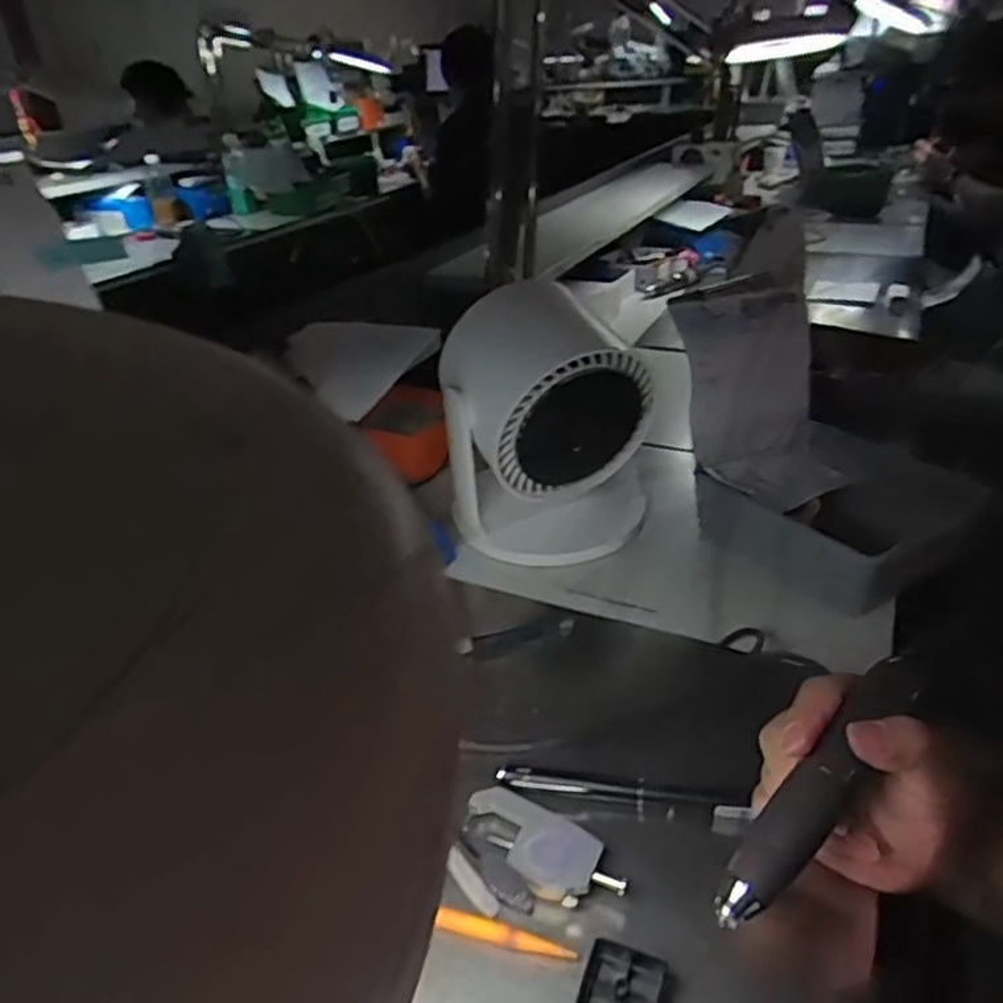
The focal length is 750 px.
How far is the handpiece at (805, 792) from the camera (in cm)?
33.4
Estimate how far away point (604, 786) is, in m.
0.416
